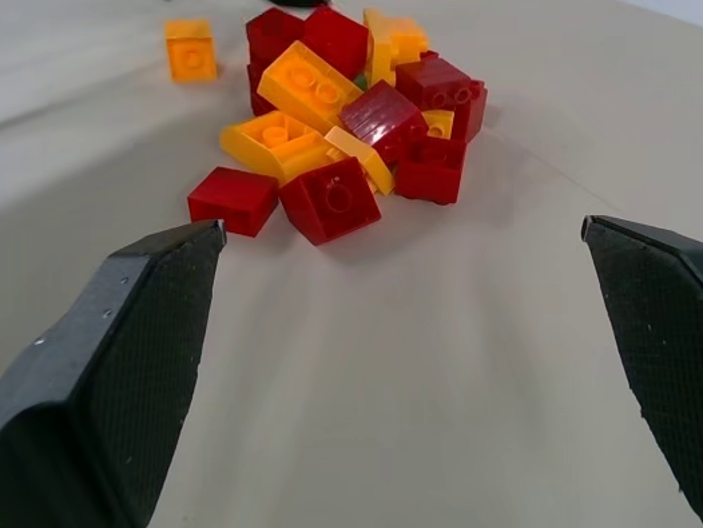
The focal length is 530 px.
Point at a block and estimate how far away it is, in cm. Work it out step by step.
Position in the image: (237, 197)
Endpoints: (191, 192), (273, 209)
Size in pixels = sqrt((273 - 191)**2 + (209 - 192)**2) = 84 px
Physical size ~ 3.6 cm
Distance = focal length * physical size / size in pixels = 530 * 3.6 / 84 = 22.7 cm
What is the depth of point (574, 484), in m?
0.153
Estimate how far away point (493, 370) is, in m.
0.185
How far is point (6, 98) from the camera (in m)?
0.325
